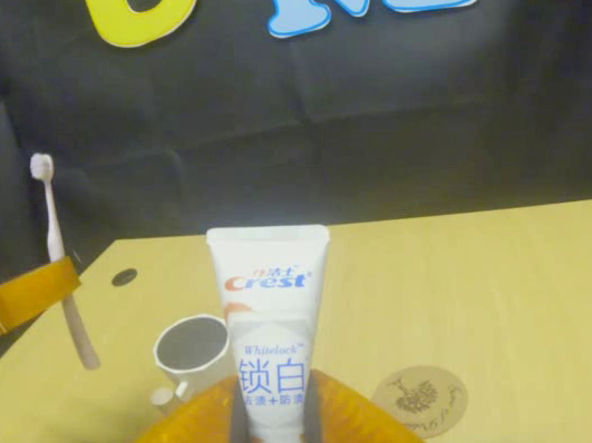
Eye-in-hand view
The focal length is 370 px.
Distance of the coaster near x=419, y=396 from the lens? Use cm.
Looks like 28.5 cm.

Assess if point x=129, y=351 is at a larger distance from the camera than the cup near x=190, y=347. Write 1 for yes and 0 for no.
1

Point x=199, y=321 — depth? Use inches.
It's about 12.2 in away.

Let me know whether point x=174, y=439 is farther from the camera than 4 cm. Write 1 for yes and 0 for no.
1

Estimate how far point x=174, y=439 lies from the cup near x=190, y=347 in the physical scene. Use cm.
Around 24.1 cm, point to point.

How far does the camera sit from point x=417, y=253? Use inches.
Around 19.7 in.

